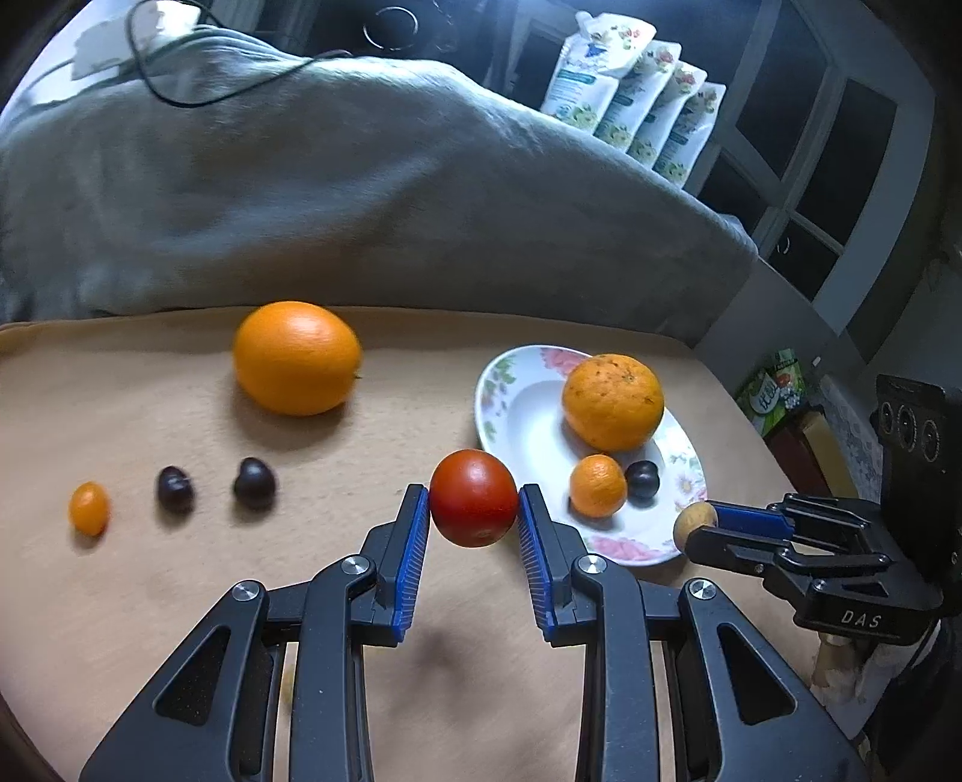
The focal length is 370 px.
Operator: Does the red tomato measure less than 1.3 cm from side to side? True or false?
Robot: False.
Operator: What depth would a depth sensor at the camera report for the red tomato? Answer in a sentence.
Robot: The range from the camera to the red tomato is 11.0 cm.
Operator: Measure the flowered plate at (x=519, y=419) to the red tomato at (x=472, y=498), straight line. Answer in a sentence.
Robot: The actual distance between the flowered plate at (x=519, y=419) and the red tomato at (x=472, y=498) is close to 13.9 cm.
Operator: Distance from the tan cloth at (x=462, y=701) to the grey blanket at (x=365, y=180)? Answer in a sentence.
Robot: In the real scene, the grey blanket at (x=365, y=180) and the tan cloth at (x=462, y=701) are separated by 28.3 cm, point to point.
